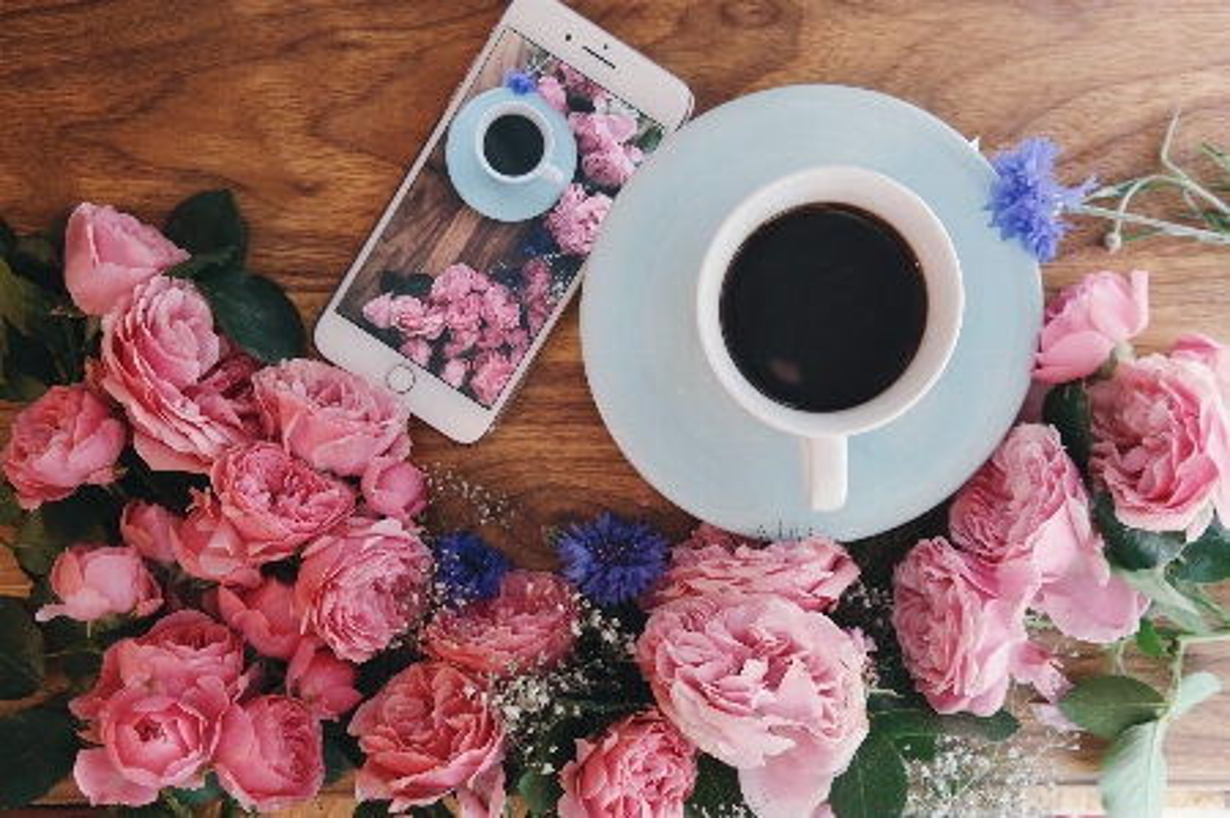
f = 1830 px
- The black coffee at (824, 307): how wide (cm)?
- 6.6 cm
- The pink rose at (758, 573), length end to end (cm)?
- 6.6 cm
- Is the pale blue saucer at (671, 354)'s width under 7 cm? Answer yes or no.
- no
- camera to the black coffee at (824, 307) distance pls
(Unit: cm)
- 58.8 cm
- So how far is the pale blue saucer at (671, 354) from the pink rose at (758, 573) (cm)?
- 7.7 cm
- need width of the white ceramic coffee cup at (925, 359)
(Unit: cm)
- 7.9 cm
